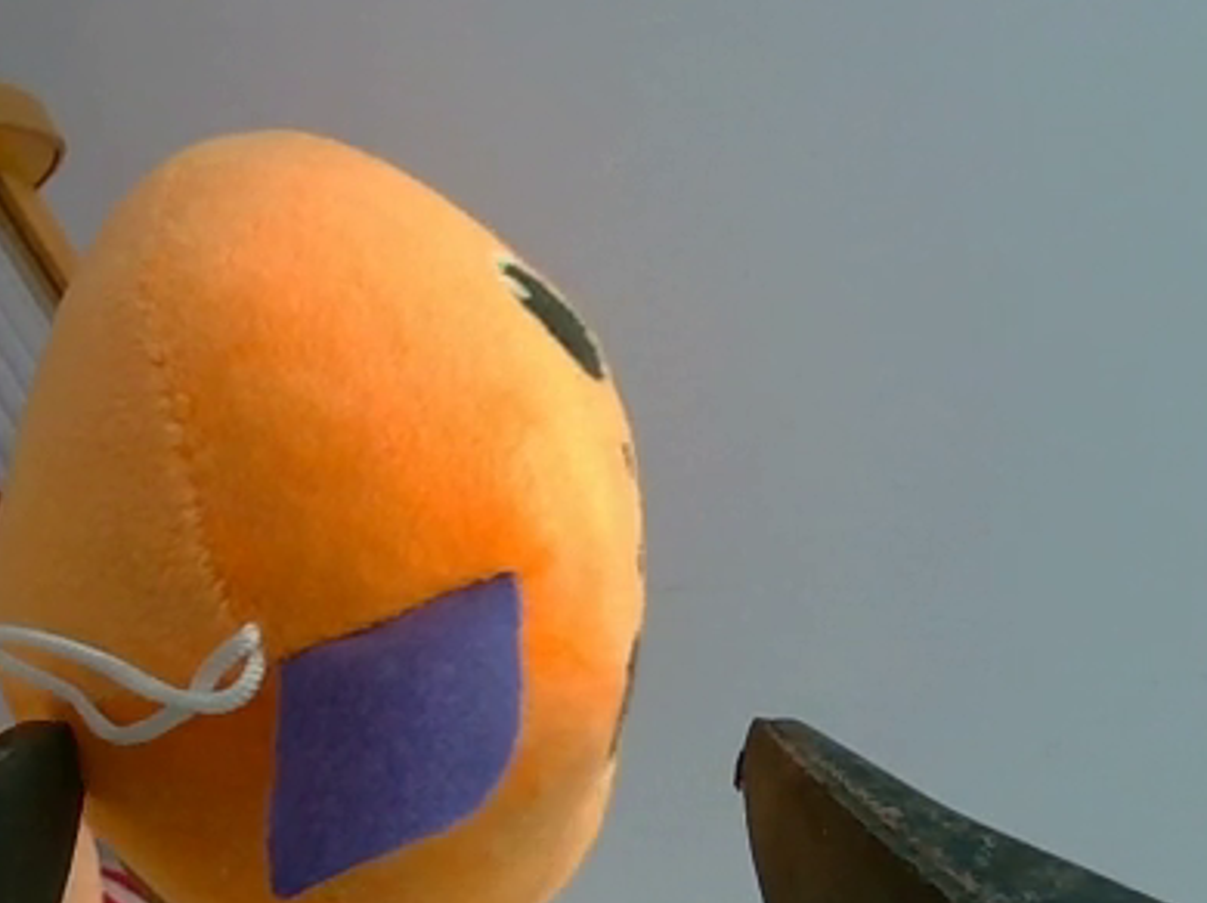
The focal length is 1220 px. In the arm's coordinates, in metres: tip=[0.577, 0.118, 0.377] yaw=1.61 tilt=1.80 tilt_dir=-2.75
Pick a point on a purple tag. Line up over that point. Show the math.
Purple tag: pixel (397, 715)
Going straight down, the gripper lands at: (410, 739)
Offset right in the picture ≈ -0.010 m
Offset up in the picture ≈ -0.014 m
Picture right, in the arm's axes = (cos(yaw), sin(yaw)) = (cos(1.61), sin(1.61)) = (-0.039, 0.999)
Picture up, in the arm's axes = (-sin(yaw), cos(yaw)) = (-0.999, -0.039)
Move = offset right × picture right + offset up × picture up = -0.010 × (-0.039, 0.999) + (-0.014) × (-0.999, -0.039) = (0.014, -0.009) m
Target = tip + move = (0.577, 0.118) + (0.014, -0.009) = (0.591, 0.109) m
Distance to move = √(0.014² + (-0.009)²) = 0.017 m
Lined up to begin with (within 0.02 m)? 0.017 < 0.02, so yes
